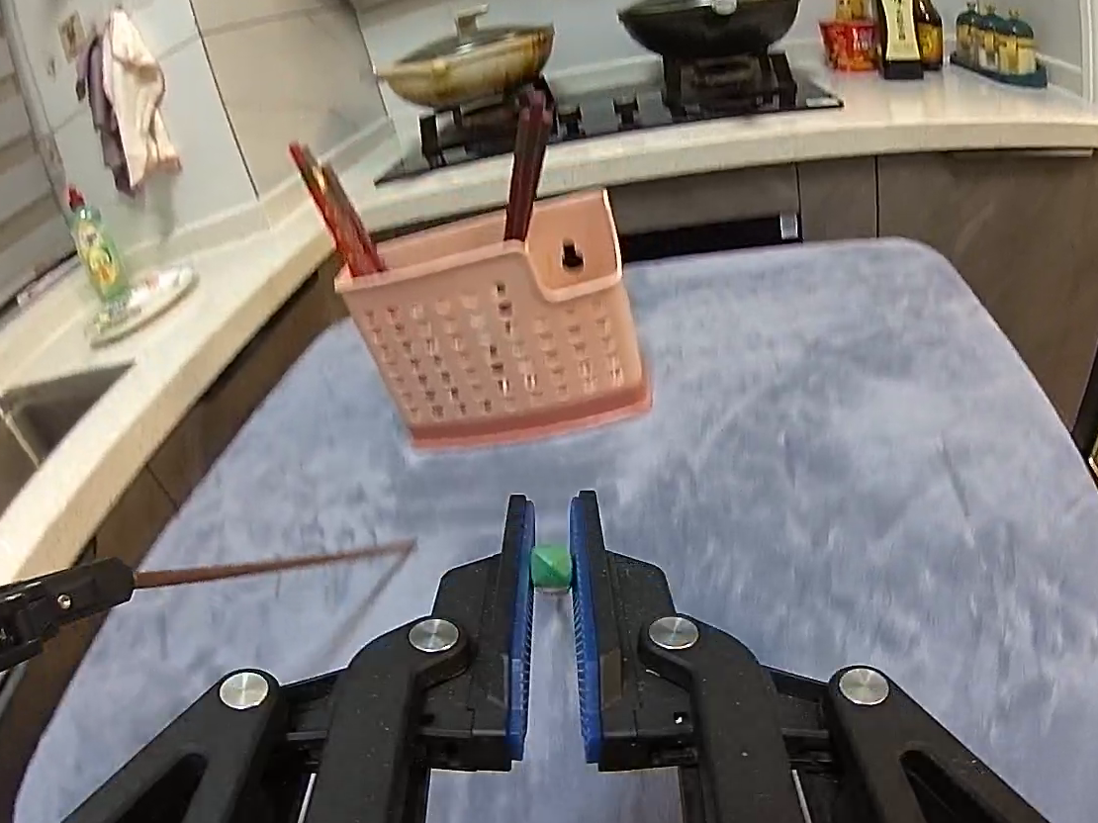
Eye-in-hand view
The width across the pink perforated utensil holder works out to 0.18 meters.
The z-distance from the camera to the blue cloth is 0.33 meters.
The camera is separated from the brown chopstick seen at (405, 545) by 0.38 meters.
